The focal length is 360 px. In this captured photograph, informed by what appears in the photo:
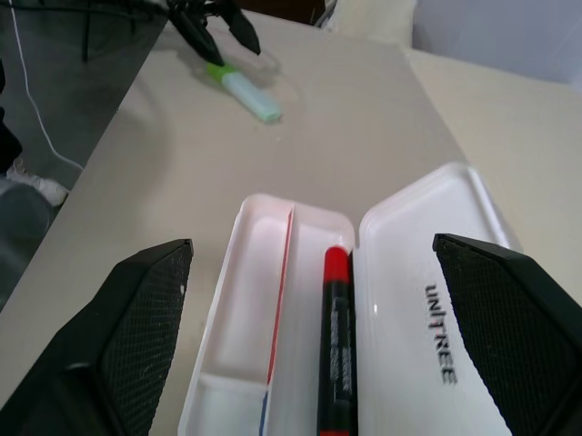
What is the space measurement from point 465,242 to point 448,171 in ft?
0.51

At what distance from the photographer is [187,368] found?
0.20 meters

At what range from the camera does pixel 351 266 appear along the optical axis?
0.25 meters

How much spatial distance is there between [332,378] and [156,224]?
0.16 metres

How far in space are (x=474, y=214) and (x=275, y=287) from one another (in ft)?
0.43

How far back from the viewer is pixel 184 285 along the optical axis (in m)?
0.10

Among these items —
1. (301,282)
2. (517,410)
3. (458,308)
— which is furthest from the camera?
(301,282)

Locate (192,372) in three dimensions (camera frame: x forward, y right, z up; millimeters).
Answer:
(198, -52, -87)

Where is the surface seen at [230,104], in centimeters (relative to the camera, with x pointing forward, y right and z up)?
(38.8, -5.9, 12.3)

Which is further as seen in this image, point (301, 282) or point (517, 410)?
point (301, 282)

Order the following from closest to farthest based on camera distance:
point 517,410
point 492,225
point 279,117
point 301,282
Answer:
point 517,410 < point 492,225 < point 301,282 < point 279,117

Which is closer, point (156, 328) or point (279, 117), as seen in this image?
point (156, 328)

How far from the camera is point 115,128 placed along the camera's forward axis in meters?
0.32

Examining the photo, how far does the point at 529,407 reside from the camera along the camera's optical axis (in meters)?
0.06

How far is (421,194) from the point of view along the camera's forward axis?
0.781ft

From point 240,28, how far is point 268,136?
0.456 feet

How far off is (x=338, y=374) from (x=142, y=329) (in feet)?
0.48

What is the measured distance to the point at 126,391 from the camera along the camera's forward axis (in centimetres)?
6.1

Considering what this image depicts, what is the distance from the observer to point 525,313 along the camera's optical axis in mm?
66

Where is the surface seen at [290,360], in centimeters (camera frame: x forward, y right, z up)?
(21.4, 0.3, -8.6)

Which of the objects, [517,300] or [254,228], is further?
[254,228]

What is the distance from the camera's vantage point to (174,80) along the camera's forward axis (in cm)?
39.5

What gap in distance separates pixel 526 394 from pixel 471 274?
0.090 feet
